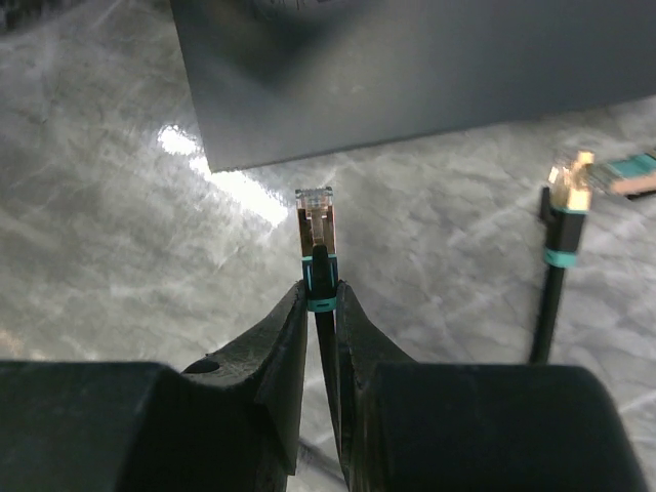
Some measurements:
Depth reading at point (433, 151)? 6.1 in
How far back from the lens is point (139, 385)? 1.3 in
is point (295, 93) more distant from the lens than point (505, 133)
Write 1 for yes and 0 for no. 0
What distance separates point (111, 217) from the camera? 6.9 in
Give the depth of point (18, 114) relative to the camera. 6.6 in
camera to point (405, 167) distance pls 6.2 in
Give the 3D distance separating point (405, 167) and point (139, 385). 5.5 in
